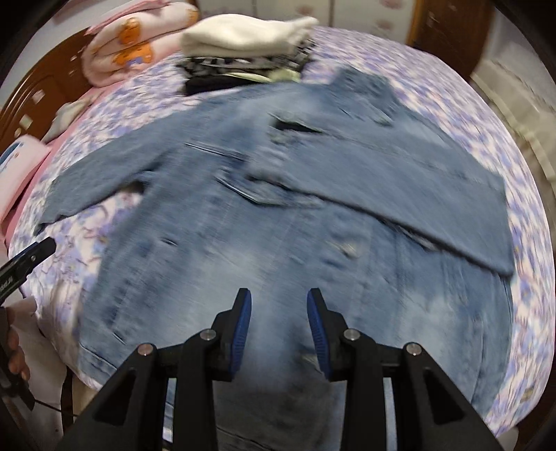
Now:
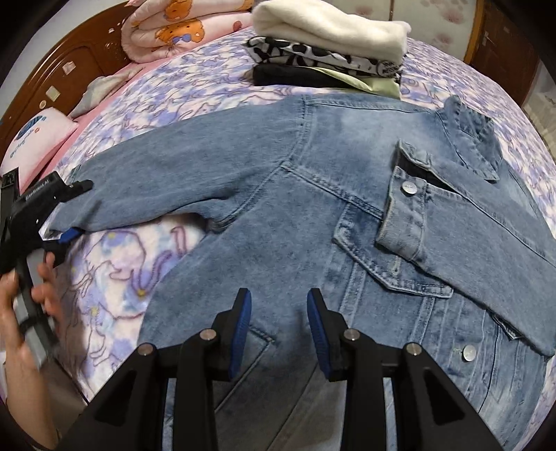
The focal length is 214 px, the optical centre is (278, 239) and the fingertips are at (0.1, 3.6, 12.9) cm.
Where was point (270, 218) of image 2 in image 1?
[176, 173]
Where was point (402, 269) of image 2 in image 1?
[270, 190]
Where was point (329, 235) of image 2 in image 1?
[212, 177]
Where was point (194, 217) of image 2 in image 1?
[136, 186]
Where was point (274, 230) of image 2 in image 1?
[178, 179]
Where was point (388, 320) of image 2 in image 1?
[259, 224]
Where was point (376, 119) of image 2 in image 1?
[266, 101]
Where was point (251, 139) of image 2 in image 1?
[171, 133]
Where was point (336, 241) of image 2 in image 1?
[216, 179]
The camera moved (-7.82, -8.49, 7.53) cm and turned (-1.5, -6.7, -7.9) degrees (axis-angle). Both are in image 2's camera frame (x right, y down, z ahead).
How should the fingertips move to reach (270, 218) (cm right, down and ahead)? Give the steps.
Match in image 1: (176, 173)
Lens distortion: too large to triangulate
Estimated depth ≈ 16.7 cm
Right of the camera = (x - centre x) * depth / focal length = (270 - 278) * 16.7 / 214 = -0.6 cm
Down from the camera = (y - centre y) * depth / focal length = (218 - 239) * 16.7 / 214 = -1.6 cm
Offset = (right, down, depth) - fingertips = (-0.6, -1.6, 16.7) - (0.1, 3.6, 12.9) = (-0.7, -5.2, 3.8) cm
Between the fingers? no
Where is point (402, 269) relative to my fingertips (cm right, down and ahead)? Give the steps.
Match in image 1: (270, 190)
Lens distortion: too large to triangulate
Estimated depth ≈ 15.4 cm
Right of the camera ≈ 10.2 cm
Down from the camera ≈ 2.5 cm
Offset = (right, down, depth) - fingertips = (10.2, 2.5, 15.4) - (0.1, 3.6, 12.9) = (10.1, -1.1, 2.5) cm
Between the fingers? no
